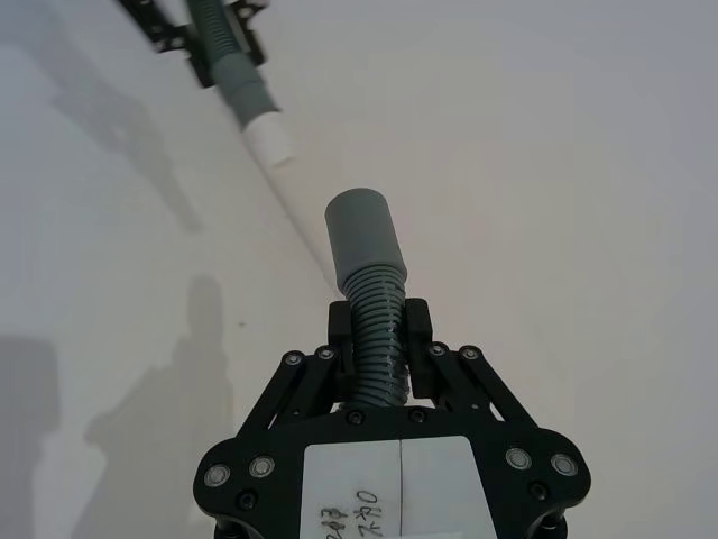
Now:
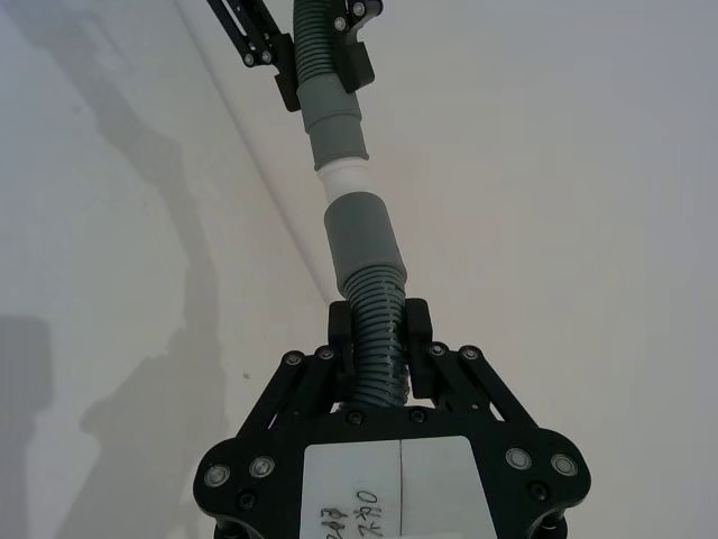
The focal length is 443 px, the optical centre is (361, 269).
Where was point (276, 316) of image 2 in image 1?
[245, 276]
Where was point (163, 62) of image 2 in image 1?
[88, 56]
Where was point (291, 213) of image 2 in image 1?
[244, 183]
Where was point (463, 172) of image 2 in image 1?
[399, 112]
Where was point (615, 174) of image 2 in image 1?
[539, 87]
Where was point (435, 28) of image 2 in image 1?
out of view
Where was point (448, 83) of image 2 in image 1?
[369, 29]
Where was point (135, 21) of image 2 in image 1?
[51, 20]
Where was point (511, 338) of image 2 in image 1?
[471, 260]
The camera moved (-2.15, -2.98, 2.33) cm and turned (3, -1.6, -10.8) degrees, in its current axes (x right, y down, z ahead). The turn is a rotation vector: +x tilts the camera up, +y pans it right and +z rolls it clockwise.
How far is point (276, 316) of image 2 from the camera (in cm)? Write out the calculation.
Match in image 1: (245, 276)
Lens distortion: small
With the camera's turn undone = (245, 276) rotated by (-3, 1.6, 10.8) degrees = (257, 278)
Parallax in y = 278 - 316 = -38 px
Pixels from centre = 278 - 269 = 9 px
Depth = (focal length * move down - pixels from centre * move ahead) / parallax = (443 * (-2.98) - 9 * 2.33) / (-38) = (-1320.14 - 20.97) / (-38) = -1341.11 / (-38) = 35.3 cm
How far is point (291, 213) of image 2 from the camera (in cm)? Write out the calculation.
Match in image 1: (244, 183)
Lens distortion: small
With the camera's turn undone = (244, 183) rotated by (-3, 1.6, 10.8) degrees = (274, 188)
Parallax in y = 188 - 213 = -25 px
Pixels from centre = 188 - 269 = -81 px
Depth = (focal length * move down - pixels from centre * move ahead) / parallax = (443 * (-2.98) - (-81) * 2.33) / (-25) = (-1320.14 - (-188.73)) / (-25) = -1131.41 / (-25) = 45.3 cm
